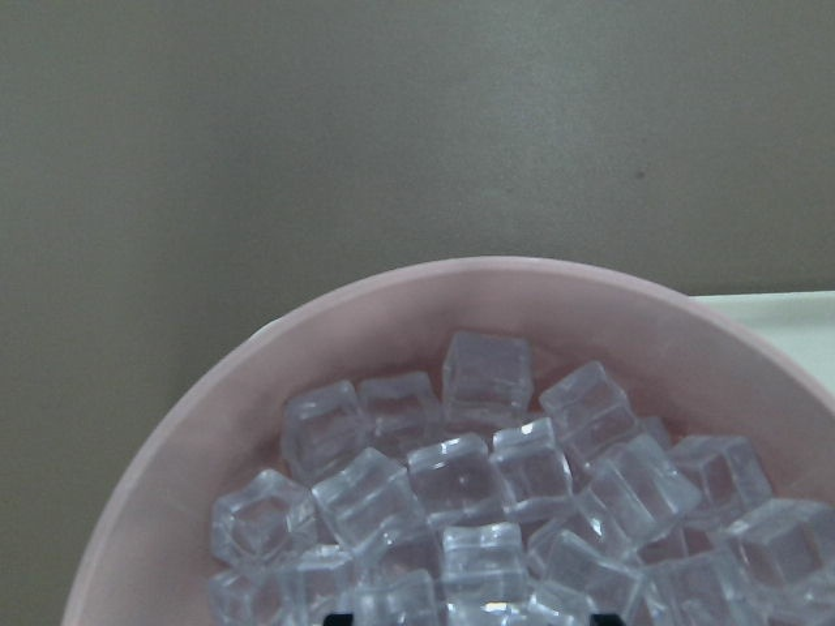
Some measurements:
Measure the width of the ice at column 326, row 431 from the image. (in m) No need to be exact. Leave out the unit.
0.03
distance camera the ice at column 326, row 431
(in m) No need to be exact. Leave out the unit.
0.19
